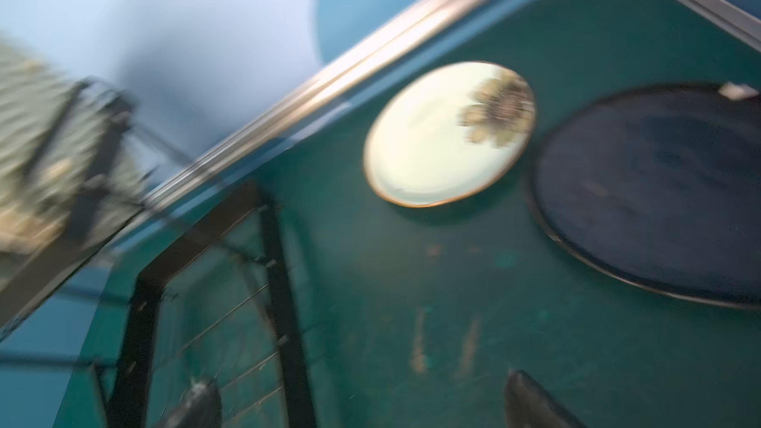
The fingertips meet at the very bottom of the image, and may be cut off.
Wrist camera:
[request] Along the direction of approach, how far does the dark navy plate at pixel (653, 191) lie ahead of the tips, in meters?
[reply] Approximately 0.147 meters.
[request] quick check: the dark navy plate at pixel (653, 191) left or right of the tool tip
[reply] Right.
